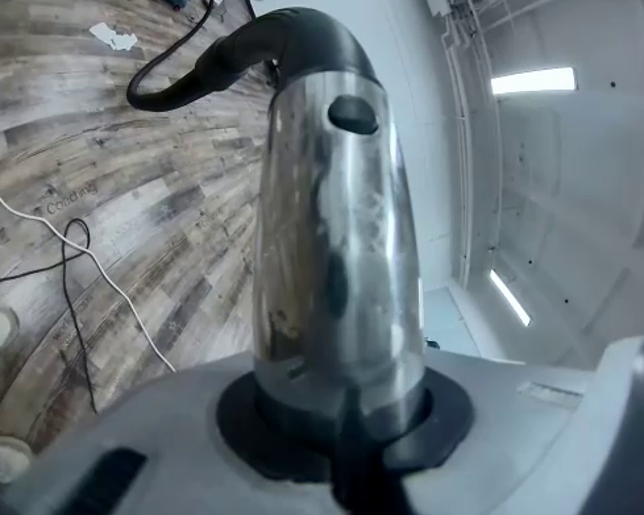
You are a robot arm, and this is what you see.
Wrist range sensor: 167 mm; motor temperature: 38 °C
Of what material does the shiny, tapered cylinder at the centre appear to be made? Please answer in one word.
Metal
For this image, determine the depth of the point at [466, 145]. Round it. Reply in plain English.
I'd estimate 2.4 m.
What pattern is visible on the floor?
The floor displays a pattern of wood-look planks in mixed brown and grey tones.
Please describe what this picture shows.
The picture shows a close, sideways view of a shiny, tapered metallic cylinder with a curved black section at one end, set in a room with a plank-patterned floor, loose cables and bright ceiling lights.
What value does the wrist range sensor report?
The wrist range sensor reports 167 mm.
